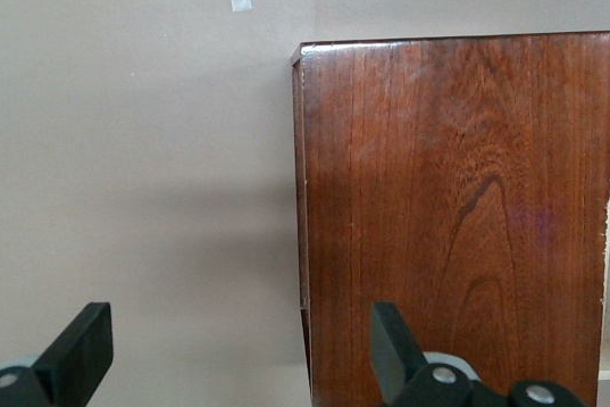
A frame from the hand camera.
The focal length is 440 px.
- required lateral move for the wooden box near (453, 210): right
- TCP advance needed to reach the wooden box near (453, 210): 20.5 cm
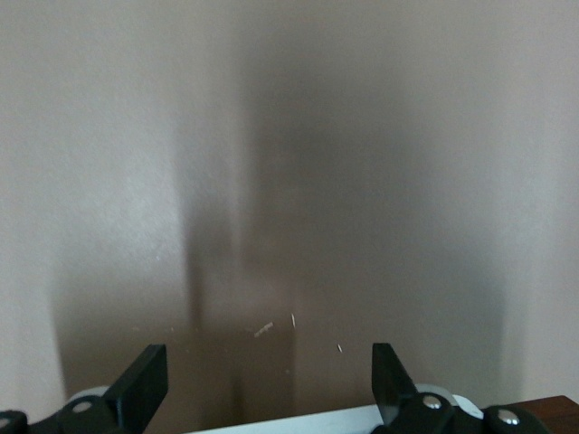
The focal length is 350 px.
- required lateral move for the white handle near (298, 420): right
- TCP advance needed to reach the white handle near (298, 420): 1.9 cm
